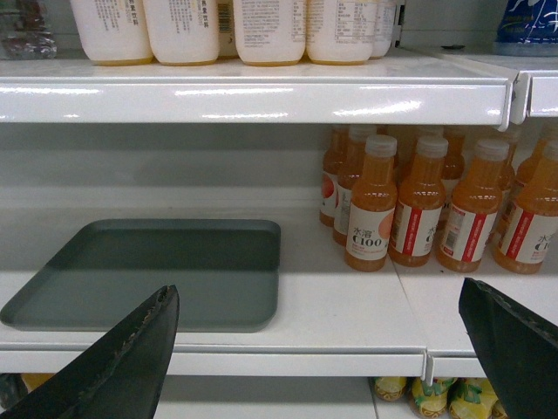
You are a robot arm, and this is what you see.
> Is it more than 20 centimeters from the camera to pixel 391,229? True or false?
true
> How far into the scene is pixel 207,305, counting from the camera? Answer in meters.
~0.454 meters
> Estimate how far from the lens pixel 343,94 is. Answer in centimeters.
~26.9 centimeters
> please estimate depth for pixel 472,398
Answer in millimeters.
~559 millimeters
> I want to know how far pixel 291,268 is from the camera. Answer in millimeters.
~539 millimeters
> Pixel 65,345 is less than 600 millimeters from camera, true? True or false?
true
